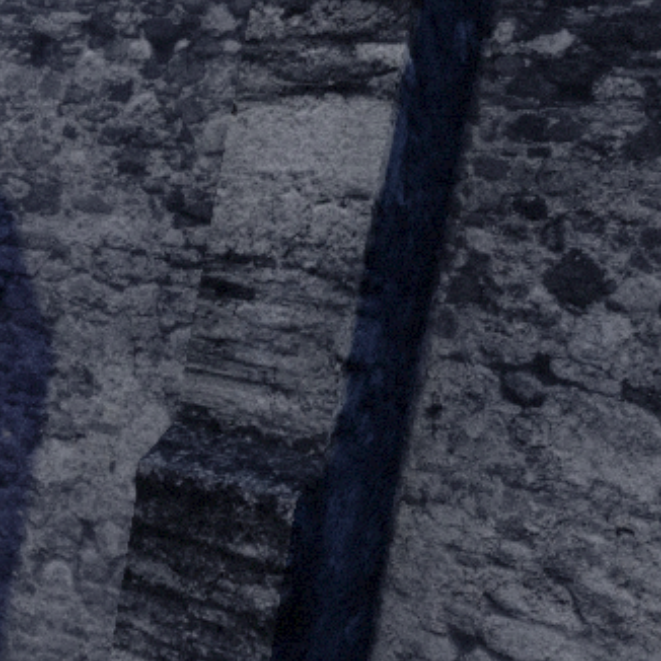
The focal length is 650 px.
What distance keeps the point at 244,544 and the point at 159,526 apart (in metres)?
0.34

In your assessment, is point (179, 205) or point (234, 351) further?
point (179, 205)

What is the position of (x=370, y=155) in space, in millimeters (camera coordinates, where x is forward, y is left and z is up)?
(2257, -148, 605)

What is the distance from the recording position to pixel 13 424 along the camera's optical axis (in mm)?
4152

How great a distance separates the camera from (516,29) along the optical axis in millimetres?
3188

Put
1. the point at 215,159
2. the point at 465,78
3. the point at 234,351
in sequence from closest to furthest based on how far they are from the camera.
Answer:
1. the point at 234,351
2. the point at 465,78
3. the point at 215,159

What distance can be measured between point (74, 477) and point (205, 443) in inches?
77.7

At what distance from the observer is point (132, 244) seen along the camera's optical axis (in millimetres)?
3932

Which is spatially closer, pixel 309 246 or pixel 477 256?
pixel 309 246

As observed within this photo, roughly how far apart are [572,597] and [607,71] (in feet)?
8.13

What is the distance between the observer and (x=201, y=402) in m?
2.43

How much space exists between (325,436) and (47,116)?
3133mm

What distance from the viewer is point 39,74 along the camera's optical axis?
4292mm

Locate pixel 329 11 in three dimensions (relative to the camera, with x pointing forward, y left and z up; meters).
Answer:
(2.36, -0.01, 1.14)

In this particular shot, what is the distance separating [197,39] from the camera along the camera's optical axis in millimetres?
3878

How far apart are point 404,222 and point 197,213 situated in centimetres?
159

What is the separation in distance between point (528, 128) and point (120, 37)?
253 cm

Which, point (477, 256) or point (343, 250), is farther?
point (477, 256)

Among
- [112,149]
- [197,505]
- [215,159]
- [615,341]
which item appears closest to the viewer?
[197,505]

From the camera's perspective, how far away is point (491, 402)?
309cm

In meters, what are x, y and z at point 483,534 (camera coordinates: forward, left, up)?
(3.05, -0.75, -0.99)

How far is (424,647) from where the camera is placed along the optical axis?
3.11 metres

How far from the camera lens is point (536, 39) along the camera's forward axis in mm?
3146
